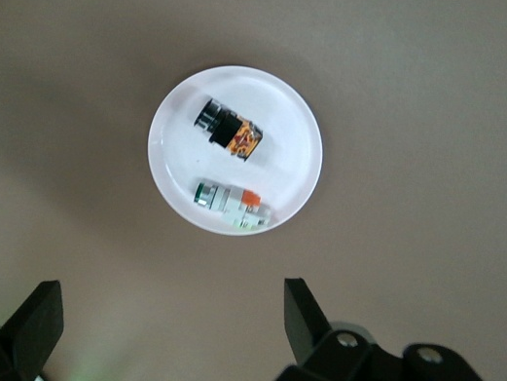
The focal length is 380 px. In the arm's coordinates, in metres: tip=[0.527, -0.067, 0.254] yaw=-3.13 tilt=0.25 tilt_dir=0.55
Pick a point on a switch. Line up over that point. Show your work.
Switch: pixel (229, 131)
Spot straight below the gripper: (235, 152)
Error right in the image ≈ -0.006 m
Error up in the image ≈ 0.022 m
Image right, in the arm's axes = (cos(yaw), sin(yaw)) = (cos(-3.13), sin(-3.13)) = (-1.000, -0.012)
Image up, in the arm's axes = (-sin(yaw), cos(yaw)) = (0.012, -1.000)
Move = error right * image right + error up * image up = -0.006 * (-1.000, -0.012) + 0.022 * (0.012, -1.000) = (0.006, -0.022) m
Goal = tip + move = (0.527, -0.067) + (0.006, -0.022) = (0.533, -0.089) m
Length of the move = sqrt(0.006^2 + (-0.022)^2) = 0.023 m
Lined up before the move (within 0.02 m)? 0.023 >= 0.02, so no
